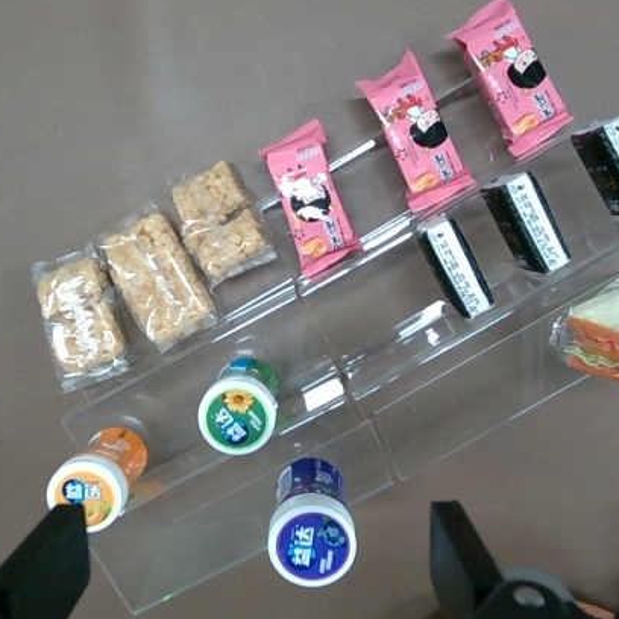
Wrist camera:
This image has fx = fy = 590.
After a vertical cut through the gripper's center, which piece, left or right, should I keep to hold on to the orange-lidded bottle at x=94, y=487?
Left.
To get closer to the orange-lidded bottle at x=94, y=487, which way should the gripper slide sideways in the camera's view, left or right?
Left.
